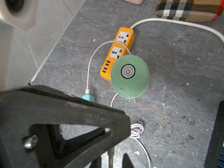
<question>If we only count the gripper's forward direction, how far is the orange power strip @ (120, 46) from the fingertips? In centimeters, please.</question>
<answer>29.4 cm</answer>
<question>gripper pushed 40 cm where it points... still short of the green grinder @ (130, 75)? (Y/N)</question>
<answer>N</answer>
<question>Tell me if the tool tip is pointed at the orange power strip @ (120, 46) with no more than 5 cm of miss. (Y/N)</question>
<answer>N</answer>
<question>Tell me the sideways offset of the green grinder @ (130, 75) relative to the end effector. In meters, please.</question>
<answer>right by 0.033 m</answer>
